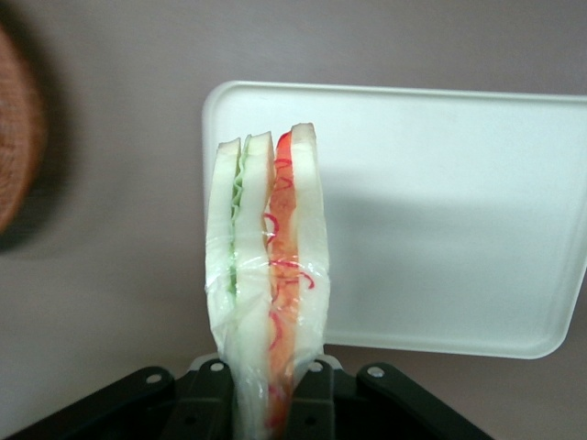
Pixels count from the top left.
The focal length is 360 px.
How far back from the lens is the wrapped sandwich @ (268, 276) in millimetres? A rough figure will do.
124 millimetres.
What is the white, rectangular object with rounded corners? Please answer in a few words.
A white tray.
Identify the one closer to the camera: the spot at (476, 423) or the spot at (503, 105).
The spot at (503, 105).
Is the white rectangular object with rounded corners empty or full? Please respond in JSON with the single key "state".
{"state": "empty"}
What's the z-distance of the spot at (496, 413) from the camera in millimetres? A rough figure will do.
413 millimetres.
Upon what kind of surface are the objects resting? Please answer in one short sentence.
The objects are resting on a plain greyish-brown surface.
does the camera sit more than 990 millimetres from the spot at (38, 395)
No.
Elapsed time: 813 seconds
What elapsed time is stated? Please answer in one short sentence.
The stated elapsed time is 813 seconds.
